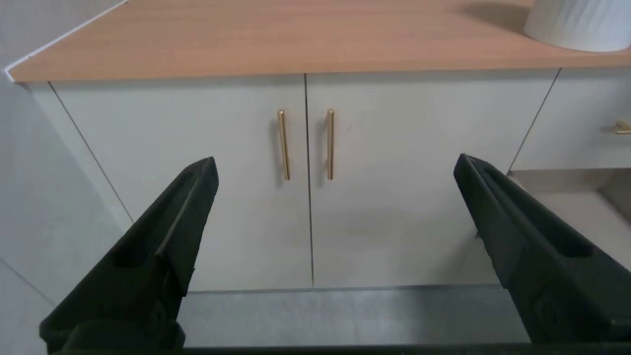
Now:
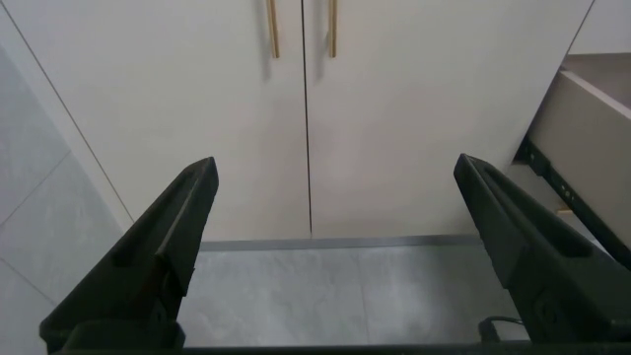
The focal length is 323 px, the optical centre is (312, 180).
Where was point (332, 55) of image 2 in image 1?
[330, 178]
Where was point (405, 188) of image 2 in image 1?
[391, 253]
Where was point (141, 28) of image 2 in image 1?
[186, 157]
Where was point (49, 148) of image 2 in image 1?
[109, 233]
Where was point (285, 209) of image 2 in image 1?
[292, 267]
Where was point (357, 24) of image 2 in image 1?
[349, 155]
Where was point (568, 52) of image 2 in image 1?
[512, 169]
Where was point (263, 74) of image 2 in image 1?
[277, 184]
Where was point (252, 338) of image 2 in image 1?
out of view
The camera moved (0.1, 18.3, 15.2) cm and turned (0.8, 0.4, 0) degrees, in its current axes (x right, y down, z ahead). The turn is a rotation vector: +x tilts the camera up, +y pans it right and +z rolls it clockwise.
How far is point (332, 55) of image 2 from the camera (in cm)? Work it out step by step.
Same point in image 1: (330, 178)
Lens distortion: small
Without the rotation = (330, 178) rotated by (-0.8, -0.4, 0) degrees = (328, 183)
Parallax in y = 183 − 55 = 128 px
Pixels from centre = 183 − 180 = 3 px
Depth = (focal length × move down − pixels from centre × move ahead) ÷ parallax = (323 × 18.3 − 3 × 15.2) ÷ 128 = (5910.9 − 45.6) ÷ 128 = 5865.3 ÷ 128 = 45.8 cm
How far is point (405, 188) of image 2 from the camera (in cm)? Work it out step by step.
Same point in image 1: (391, 253)
Lens distortion: small
Without the rotation = (391, 253) rotated by (-0.8, -0.4, 0) degrees = (389, 258)
Parallax in y = 258 − 188 = 70 px
Pixels from centre = 258 − 180 = 78 px
Depth = (focal length × move down − pixels from centre × move ahead) ÷ parallax = (323 × 18.3 − 78 × 15.2) ÷ 70 = (5910.9 − 1185.6) ÷ 70 = 4725.3 ÷ 70 = 67.5 cm
